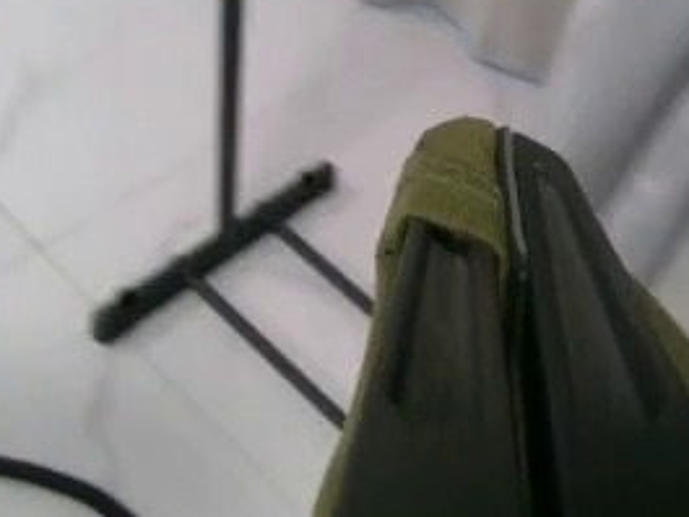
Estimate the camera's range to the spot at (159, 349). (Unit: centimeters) 105.5 cm
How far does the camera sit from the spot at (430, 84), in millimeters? 1406 mm
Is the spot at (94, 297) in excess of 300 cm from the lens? no
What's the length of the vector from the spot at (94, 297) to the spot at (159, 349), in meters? 0.112 m
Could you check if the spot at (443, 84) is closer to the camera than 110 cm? no
